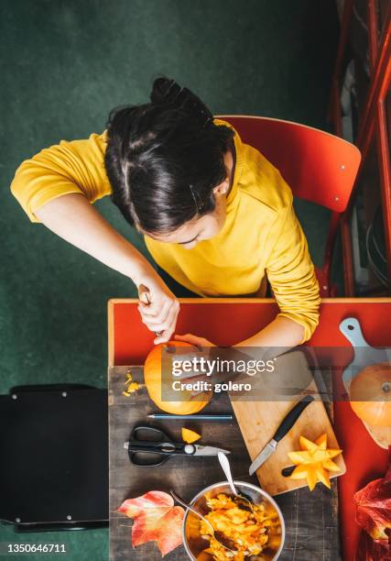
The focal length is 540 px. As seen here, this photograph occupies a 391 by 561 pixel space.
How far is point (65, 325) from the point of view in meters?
1.84

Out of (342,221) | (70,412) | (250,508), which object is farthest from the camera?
(342,221)

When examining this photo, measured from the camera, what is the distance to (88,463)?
1.16 metres

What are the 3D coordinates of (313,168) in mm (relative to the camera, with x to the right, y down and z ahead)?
(267, -254, 1212)

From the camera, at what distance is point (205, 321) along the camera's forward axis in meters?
1.10

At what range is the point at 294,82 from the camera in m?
1.99

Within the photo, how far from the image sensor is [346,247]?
5.79 ft

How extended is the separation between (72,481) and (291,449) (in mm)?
488

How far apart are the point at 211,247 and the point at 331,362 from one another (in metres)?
0.33

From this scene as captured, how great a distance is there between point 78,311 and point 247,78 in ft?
3.48

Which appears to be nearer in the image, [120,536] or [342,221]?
[120,536]

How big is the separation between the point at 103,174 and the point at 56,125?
3.50 ft

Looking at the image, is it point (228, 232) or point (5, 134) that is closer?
point (228, 232)

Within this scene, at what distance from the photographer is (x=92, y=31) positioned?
2.03m

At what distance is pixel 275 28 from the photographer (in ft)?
6.63

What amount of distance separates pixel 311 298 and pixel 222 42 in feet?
4.41

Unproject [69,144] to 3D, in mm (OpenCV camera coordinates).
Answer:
(-238, -256, 1007)

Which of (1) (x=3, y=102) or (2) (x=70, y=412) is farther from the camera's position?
(1) (x=3, y=102)

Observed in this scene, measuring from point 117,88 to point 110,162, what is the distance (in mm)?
1289

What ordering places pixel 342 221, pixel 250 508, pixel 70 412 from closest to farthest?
pixel 250 508 < pixel 70 412 < pixel 342 221

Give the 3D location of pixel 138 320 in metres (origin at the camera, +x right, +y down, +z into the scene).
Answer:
(-0.12, 0.08, 1.09)

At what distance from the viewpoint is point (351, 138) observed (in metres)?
1.78

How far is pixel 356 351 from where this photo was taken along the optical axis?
1.08m
